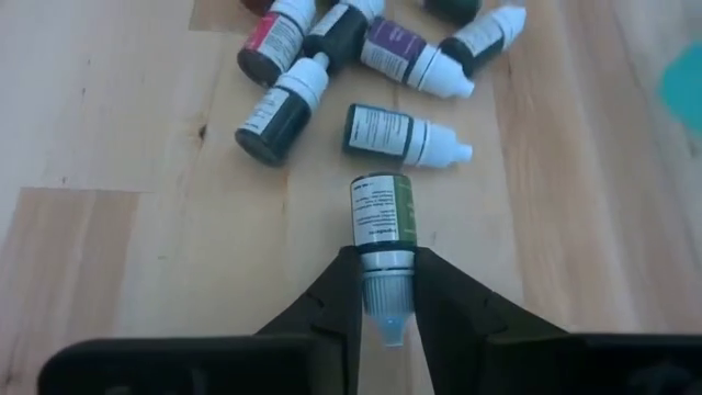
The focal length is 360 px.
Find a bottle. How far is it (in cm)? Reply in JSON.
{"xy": [267, 135], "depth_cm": 11.9}
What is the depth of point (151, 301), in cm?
11.4
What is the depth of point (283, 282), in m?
0.121
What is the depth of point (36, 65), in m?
0.137
